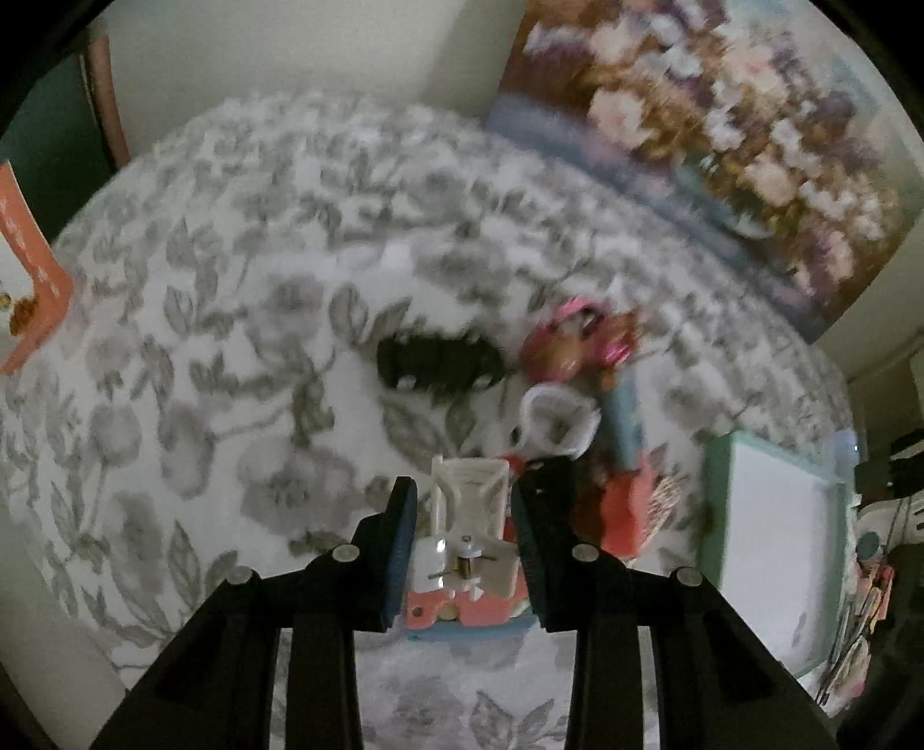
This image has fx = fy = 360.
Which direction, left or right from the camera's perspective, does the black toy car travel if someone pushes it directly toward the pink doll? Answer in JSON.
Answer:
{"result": "right"}
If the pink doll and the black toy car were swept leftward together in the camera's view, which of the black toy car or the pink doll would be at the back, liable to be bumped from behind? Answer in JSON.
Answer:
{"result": "the pink doll"}
